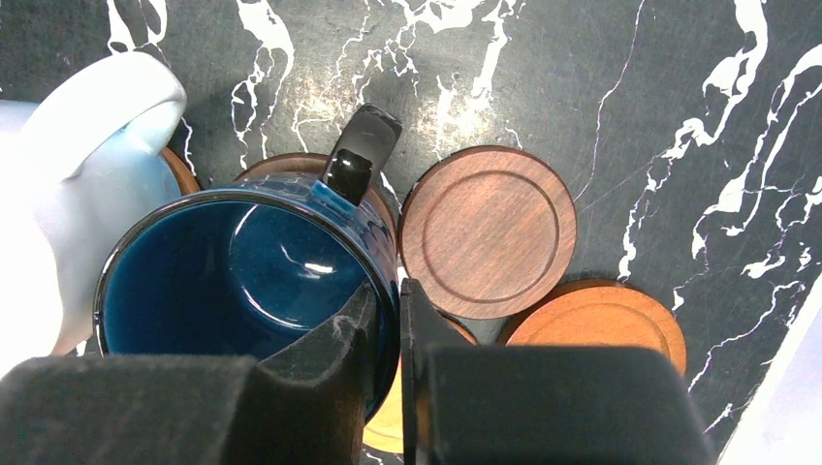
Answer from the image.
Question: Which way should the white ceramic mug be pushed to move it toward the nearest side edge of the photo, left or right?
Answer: left

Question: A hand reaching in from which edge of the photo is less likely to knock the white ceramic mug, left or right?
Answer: right

